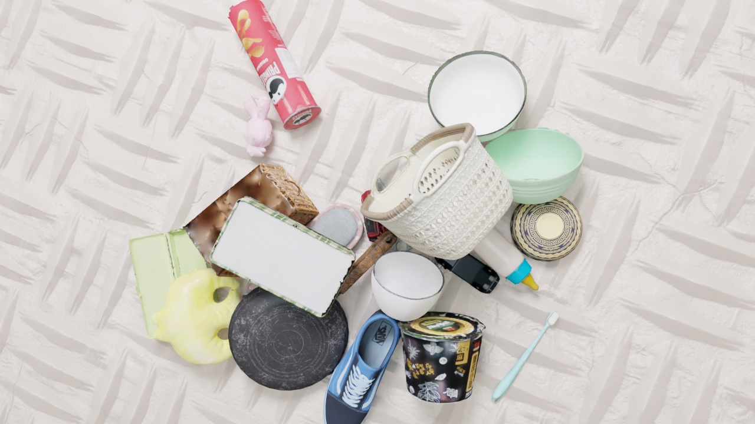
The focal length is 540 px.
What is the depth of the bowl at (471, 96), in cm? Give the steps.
Opposite edges: (427, 96), (526, 96)
True size ≈ 16.0 cm
Size in the image = 526 - 427 = 99 px
Distance from the camera = focal length × true size / size in the image = 540 × 16.0 / 99 = 87.3 cm
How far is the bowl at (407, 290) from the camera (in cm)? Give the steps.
Opposite edges: (371, 285), (444, 285)
True size ≈ 11.6 cm
Size in the image = 444 - 371 = 73 px
Distance from the camera = focal length × true size / size in the image = 540 × 11.6 / 73 = 85.8 cm
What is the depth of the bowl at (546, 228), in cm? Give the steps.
Opposite edges: (509, 227), (582, 227)
True size ≈ 11.5 cm
Size in the image = 582 - 509 = 73 px
Distance from the camera = focal length × true size / size in the image = 540 × 11.5 / 73 = 85.1 cm
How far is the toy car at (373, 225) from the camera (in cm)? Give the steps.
Opposite edges: (361, 195), (379, 236)
True size ≈ 7.7 cm
Size in the image = √((379 - 361)² + (236 - 195)²) = 45 px
Distance from the camera = focal length × true size / size in the image = 540 × 7.7 / 45 = 92.4 cm
